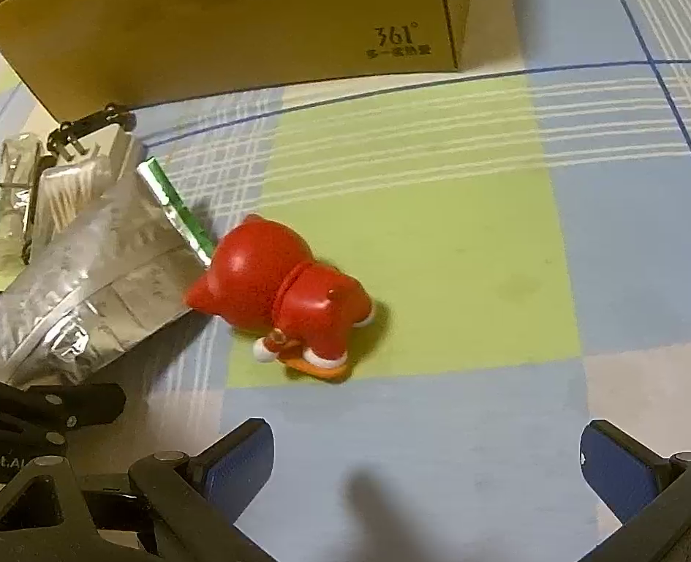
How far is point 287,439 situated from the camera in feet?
0.670

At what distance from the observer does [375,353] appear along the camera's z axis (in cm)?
21.3

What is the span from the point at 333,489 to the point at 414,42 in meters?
0.228

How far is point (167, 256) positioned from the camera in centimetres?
24.6

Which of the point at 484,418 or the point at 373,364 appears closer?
the point at 484,418

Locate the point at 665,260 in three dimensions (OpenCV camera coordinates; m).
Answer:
(0.128, -0.009, 0.194)

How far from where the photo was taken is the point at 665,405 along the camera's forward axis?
165 mm

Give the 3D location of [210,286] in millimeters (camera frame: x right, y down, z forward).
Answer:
(-54, 2, 213)

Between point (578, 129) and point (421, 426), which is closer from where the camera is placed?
point (421, 426)

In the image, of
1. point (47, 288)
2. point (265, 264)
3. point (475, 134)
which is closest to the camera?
point (265, 264)

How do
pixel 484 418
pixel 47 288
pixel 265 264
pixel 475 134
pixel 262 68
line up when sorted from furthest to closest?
1. pixel 262 68
2. pixel 475 134
3. pixel 47 288
4. pixel 265 264
5. pixel 484 418

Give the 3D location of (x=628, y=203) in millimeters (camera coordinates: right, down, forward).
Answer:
(122, -35, 213)

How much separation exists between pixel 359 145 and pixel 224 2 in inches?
4.50

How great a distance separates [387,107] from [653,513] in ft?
0.852

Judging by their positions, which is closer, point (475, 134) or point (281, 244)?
point (281, 244)

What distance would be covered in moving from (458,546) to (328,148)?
0.674 ft

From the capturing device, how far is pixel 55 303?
0.223 meters

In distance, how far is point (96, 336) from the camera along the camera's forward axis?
21.9cm

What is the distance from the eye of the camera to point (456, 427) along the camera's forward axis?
0.187 meters

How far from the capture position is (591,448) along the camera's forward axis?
0.113 metres

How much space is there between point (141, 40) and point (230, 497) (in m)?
0.299

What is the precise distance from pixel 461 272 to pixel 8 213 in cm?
27.6

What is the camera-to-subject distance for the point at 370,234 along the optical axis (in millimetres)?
246
